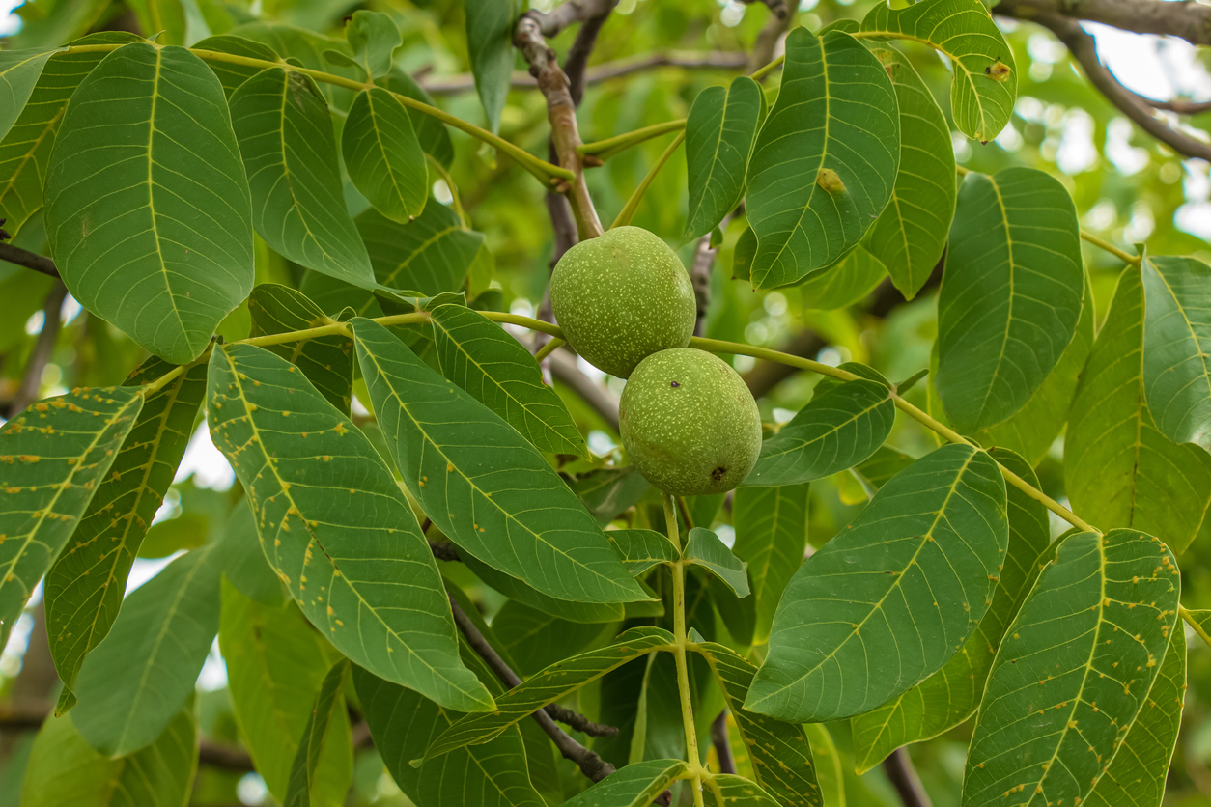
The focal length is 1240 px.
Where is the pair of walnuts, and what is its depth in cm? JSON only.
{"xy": [658, 362], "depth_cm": 37.6}
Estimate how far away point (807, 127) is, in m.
0.38
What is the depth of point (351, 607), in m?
0.31
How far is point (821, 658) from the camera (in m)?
0.33
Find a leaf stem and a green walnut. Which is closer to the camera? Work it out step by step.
Leaf stem: at (415, 104), depth ≈ 44.4 cm
Green walnut: at (623, 299), depth ≈ 38.0 cm
Comparison: 38.0 < 44.4
Closer: green walnut
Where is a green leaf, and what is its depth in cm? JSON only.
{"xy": [334, 523], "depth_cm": 31.9}
